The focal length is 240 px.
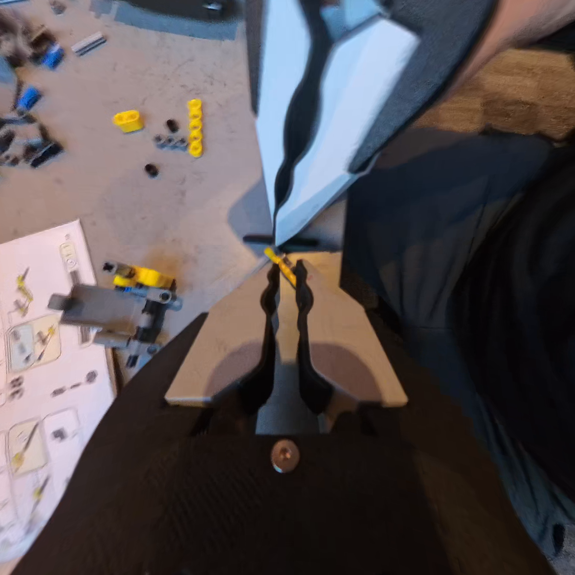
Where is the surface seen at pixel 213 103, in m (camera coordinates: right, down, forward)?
(-0.051, -0.127, 0.166)

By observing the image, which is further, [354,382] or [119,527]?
[354,382]

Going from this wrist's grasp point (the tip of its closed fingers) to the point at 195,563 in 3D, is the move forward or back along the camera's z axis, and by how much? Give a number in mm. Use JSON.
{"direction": "back", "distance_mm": 115}

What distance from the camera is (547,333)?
178 mm

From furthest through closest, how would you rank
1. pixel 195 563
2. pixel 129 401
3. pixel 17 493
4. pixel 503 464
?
pixel 503 464 > pixel 17 493 > pixel 129 401 > pixel 195 563

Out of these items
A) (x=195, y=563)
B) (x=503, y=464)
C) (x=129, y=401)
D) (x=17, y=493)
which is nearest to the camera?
(x=195, y=563)

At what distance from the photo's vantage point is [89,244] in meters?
0.155

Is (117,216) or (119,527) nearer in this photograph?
(119,527)

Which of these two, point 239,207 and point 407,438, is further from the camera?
point 239,207

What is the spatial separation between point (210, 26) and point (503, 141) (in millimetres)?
317

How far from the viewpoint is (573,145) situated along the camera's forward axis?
266mm

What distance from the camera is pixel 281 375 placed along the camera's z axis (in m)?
0.147

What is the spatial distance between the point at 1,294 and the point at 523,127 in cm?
142.3

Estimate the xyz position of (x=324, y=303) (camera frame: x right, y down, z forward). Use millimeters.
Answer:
(15, 7, 99)

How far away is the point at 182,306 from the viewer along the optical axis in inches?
5.97

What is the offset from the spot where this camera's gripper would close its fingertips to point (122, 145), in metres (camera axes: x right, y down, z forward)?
(-0.111, -0.081, 0.011)

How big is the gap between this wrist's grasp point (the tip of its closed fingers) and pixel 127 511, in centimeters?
12.6

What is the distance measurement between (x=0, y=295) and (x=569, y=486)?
1.469 feet

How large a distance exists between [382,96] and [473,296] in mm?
236

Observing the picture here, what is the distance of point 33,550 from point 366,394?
7.1cm

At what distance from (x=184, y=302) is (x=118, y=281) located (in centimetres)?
3.7

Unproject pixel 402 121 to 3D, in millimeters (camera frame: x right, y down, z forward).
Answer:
(38, -54, 79)

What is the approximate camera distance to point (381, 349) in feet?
0.258

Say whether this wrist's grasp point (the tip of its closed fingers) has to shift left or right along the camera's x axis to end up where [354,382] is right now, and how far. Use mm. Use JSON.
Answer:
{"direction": "right", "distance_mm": 19}

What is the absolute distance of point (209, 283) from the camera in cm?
15.3

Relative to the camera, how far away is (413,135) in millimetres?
286

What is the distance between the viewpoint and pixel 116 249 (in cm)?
15.5
